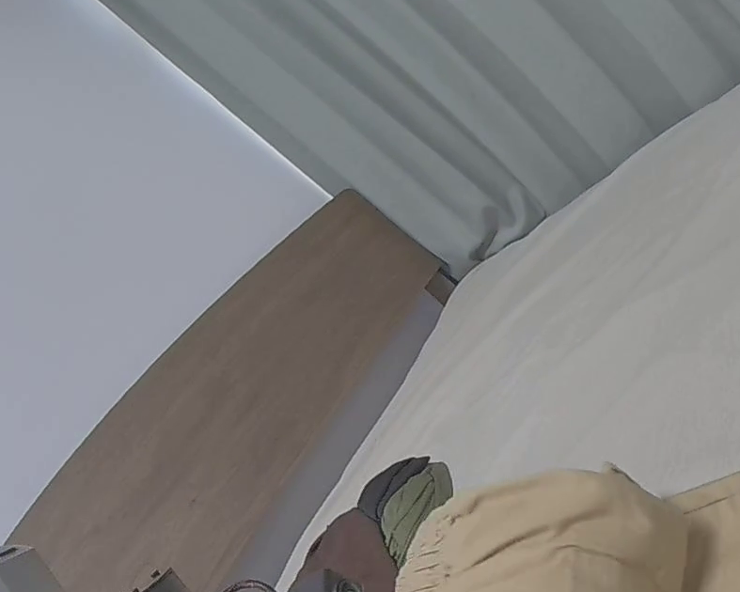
point-to-point distance pixel (685,439)–pixel (83,126) (feet):
5.4
camera range gap pixel (472,158) over pixel (717,513) (feet):
3.6
pixel (208,166) distance from lens (feet):
4.9
